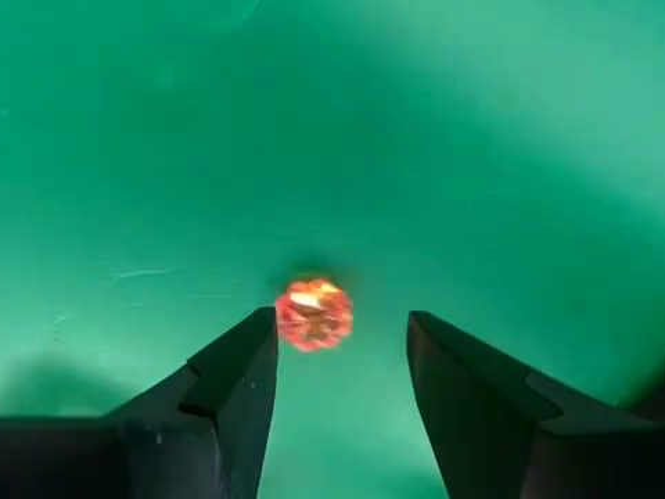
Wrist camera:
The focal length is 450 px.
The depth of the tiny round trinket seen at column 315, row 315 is 14.4 centimetres.
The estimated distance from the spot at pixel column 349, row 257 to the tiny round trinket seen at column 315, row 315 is 2.2 centimetres.
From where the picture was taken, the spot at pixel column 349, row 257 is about 14.2 centimetres away.
